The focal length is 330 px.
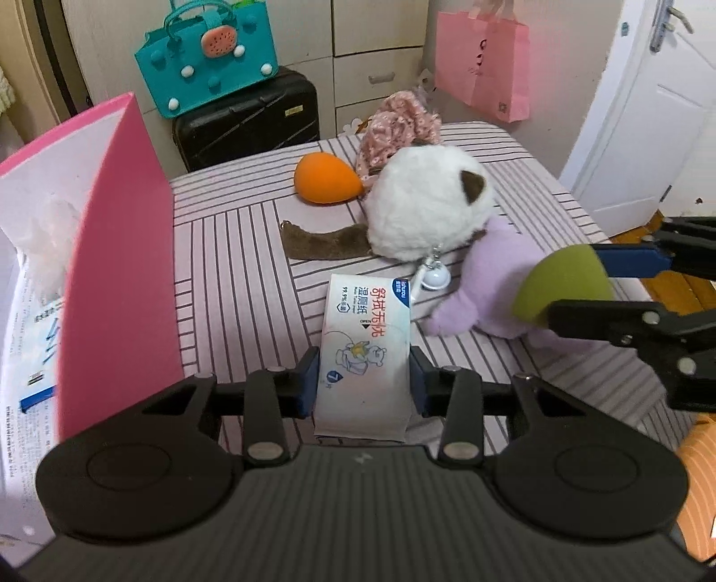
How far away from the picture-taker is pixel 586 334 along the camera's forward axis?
116mm

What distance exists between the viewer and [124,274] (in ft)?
0.428

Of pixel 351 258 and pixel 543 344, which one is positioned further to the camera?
pixel 351 258

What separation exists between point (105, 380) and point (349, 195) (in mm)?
209

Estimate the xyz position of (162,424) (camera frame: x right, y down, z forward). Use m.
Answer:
(-0.045, 0.034, 0.061)

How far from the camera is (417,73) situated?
3.365ft

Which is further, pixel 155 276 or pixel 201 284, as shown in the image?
pixel 201 284

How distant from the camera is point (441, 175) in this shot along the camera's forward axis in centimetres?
17.6

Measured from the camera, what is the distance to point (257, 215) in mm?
252

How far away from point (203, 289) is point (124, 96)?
0.528 feet

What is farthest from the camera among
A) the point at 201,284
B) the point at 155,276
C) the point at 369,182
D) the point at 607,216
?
the point at 607,216

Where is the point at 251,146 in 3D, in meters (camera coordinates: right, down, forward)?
(-0.259, -0.306, 0.721)

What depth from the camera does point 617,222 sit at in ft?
3.355

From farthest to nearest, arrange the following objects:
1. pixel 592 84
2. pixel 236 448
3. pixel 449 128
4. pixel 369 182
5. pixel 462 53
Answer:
1. pixel 462 53
2. pixel 592 84
3. pixel 449 128
4. pixel 369 182
5. pixel 236 448

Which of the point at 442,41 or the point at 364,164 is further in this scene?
the point at 442,41

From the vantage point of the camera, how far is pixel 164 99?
1.834 feet

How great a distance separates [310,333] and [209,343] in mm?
64

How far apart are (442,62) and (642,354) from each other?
3.180 feet

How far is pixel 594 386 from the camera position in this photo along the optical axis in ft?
0.568

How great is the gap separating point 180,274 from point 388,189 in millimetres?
157

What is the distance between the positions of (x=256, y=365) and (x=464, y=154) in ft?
0.573

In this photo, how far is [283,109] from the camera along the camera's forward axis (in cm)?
69.6

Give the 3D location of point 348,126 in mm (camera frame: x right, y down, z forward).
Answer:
(-42, -524, 1094)
